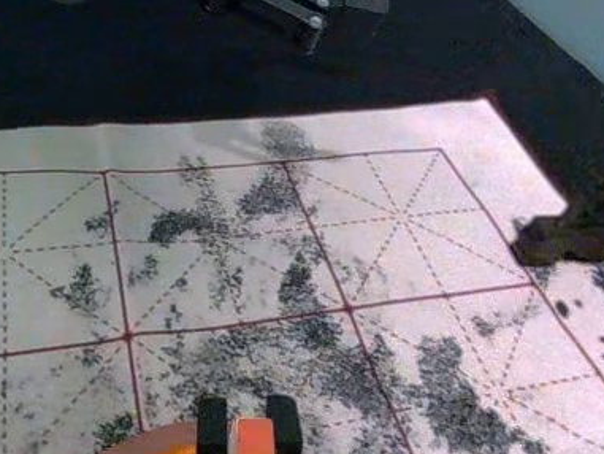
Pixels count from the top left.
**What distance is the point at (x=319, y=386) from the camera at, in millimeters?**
257

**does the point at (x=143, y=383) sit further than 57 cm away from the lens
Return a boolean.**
False

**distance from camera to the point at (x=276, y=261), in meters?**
0.297

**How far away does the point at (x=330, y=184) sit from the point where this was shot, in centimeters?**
34.2

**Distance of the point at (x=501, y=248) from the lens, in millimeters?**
332

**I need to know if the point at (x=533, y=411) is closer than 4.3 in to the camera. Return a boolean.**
False

